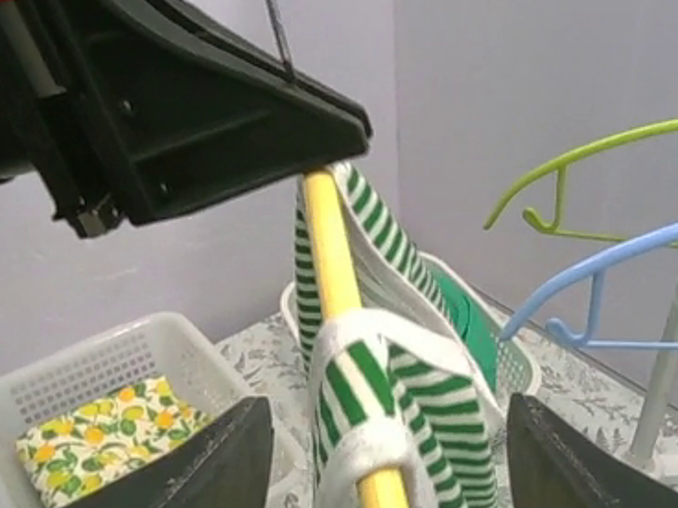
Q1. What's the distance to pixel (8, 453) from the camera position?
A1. 80.2 centimetres

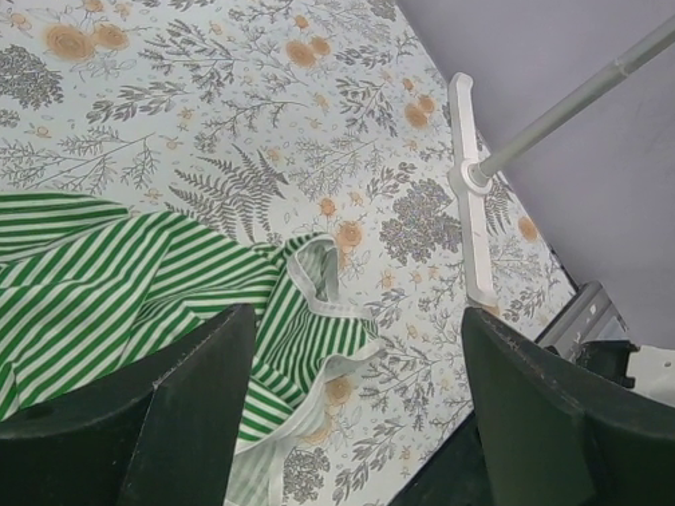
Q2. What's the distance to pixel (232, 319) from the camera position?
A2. 12.9 centimetres

